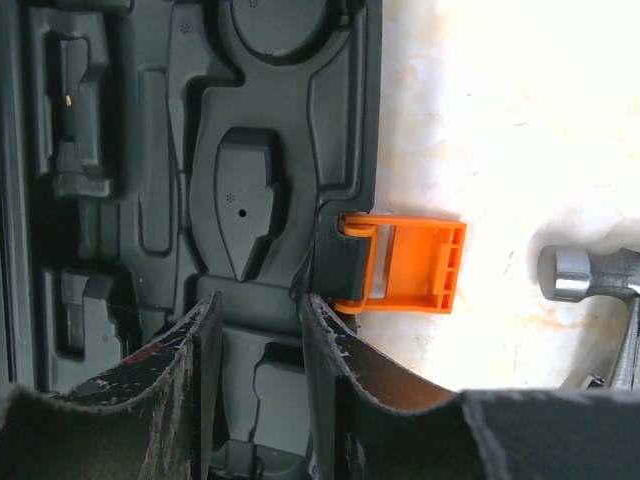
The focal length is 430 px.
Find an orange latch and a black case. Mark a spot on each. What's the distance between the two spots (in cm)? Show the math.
Orange latch: pixel (427, 239), depth ≈ 16.3 cm
Black case: pixel (112, 149), depth ≈ 17.9 cm
Gap across the image ≈ 13.0 cm
Depth gap = 17.9 − 16.3 = 1.6 cm
Total distance = √(gap across the image² + depth gap²) = √(13.0² + 1.6²) = 13.1 cm
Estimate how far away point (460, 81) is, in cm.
15.7
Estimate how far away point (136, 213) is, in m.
0.190
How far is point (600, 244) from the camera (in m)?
0.155
